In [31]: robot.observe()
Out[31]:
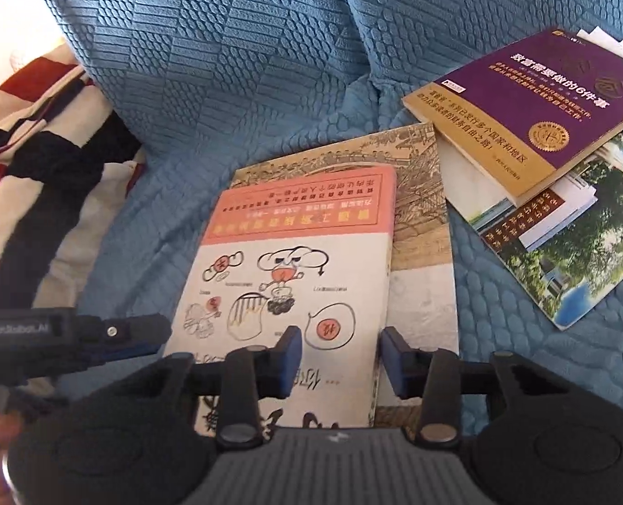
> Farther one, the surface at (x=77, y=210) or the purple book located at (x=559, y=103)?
the surface at (x=77, y=210)
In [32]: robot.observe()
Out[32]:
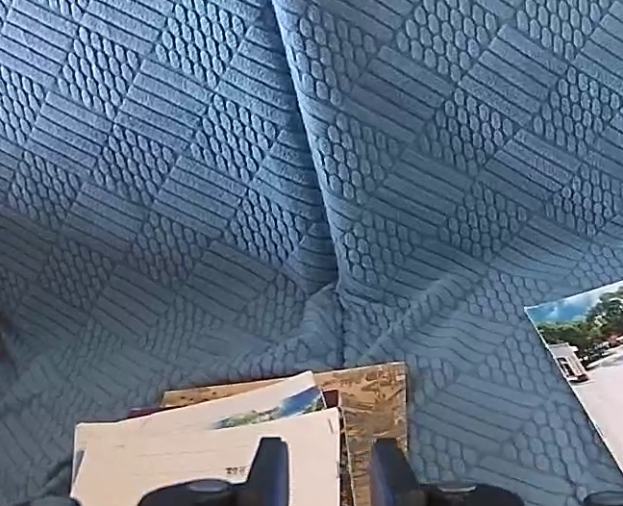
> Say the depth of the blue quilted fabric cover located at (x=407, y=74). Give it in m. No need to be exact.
0.51 meters
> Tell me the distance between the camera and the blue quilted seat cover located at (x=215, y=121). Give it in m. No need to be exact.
0.54 meters
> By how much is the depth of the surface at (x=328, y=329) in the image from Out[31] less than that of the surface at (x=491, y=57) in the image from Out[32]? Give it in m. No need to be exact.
0.34 meters
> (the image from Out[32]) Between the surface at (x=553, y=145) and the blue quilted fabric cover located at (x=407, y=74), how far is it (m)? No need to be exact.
0.13 meters
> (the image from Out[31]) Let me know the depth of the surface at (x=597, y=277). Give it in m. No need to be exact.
0.14 meters
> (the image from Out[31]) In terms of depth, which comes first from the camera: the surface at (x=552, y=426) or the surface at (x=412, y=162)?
the surface at (x=552, y=426)
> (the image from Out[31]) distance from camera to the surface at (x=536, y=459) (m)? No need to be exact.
0.04 meters
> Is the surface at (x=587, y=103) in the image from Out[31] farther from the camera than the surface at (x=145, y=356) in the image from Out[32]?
no
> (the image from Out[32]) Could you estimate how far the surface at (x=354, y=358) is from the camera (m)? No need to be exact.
0.54 meters
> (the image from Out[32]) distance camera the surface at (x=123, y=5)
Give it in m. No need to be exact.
0.50 meters
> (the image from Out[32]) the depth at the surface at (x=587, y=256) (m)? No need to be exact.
0.57 meters
